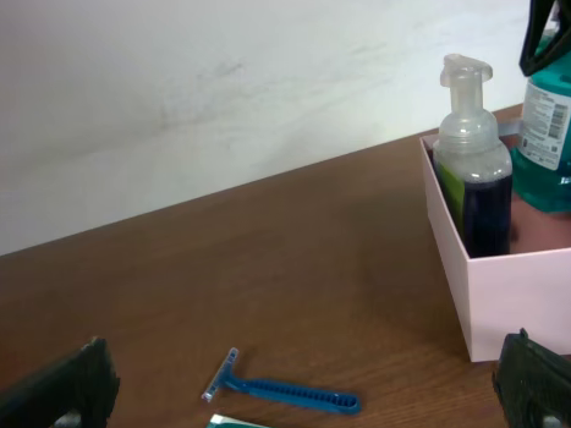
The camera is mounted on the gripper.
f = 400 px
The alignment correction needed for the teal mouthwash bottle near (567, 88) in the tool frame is 18.2 cm to the right and 3.2 cm up.
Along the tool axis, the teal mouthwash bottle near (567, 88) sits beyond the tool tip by 21.9 cm.
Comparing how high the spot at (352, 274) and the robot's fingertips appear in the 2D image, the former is higher.
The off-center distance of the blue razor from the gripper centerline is 0.6 cm to the right.
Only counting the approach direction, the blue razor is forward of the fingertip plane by 12.0 cm.
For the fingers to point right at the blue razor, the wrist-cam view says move down.
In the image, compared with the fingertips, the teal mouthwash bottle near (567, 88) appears higher.
